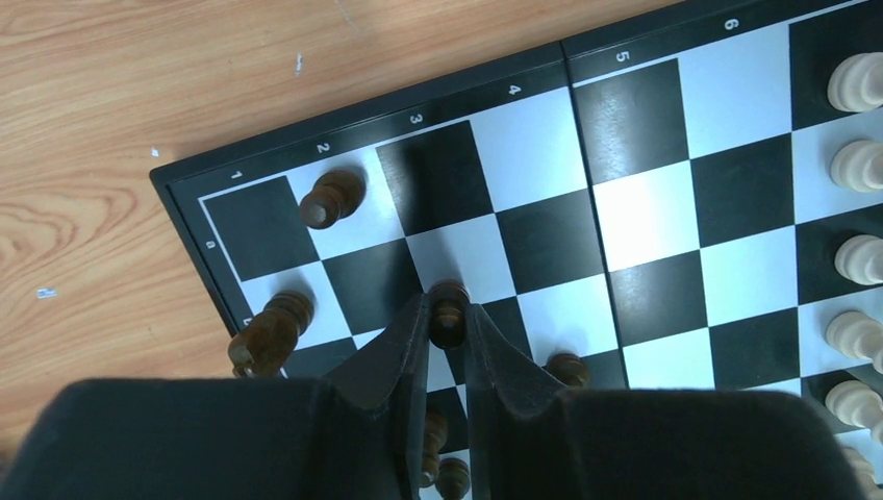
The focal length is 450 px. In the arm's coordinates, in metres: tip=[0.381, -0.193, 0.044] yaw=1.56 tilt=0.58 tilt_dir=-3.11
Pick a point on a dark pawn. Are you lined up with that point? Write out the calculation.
Dark pawn: at (335, 197)
Where the gripper would land: (447, 310)
Error right in the picture ≈ -0.032 m
Error up in the picture ≈ 0.038 m
Picture right, in the arm's axes = (cos(yaw), sin(yaw)) = (cos(1.56), sin(1.56)) = (0.011, 1.000)
Picture up, in the arm's axes = (-sin(yaw), cos(yaw)) = (-1.000, 0.011)
Move = error right * picture right + error up * picture up = -0.032 * (0.011, 1.000) + 0.038 * (-1.000, 0.011) = (-0.038, -0.032) m
Goal = tip + move = (0.381, -0.193) + (-0.038, -0.032) = (0.343, -0.225) m
Distance to move = sqrt((-0.038)^2 + (-0.032)^2) = 0.050 m
Lined up (within 0.02 m)? 0.050 >= 0.02, so no
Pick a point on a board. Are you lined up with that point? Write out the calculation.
Board: at (596, 176)
Where the gripper would land: (447, 310)
Error right in the picture ≈ 0.048 m
Error up in the picture ≈ 0.044 m
Picture right, in the arm's axes = (cos(yaw), sin(yaw)) = (cos(1.56), sin(1.56)) = (0.011, 1.000)
Picture up, in the arm's axes = (-sin(yaw), cos(yaw)) = (-1.000, 0.011)
Move = error right * picture right + error up * picture up = 0.048 * (0.011, 1.000) + 0.044 * (-1.000, 0.011) = (-0.043, 0.048) m
Goal = tip + move = (0.381, -0.193) + (-0.043, 0.048) = (0.338, -0.145) m
Distance to move = sqrt((-0.043)^2 + 0.048^2) = 0.064 m
Lined up (within 0.02 m)? 0.064 >= 0.02, so no
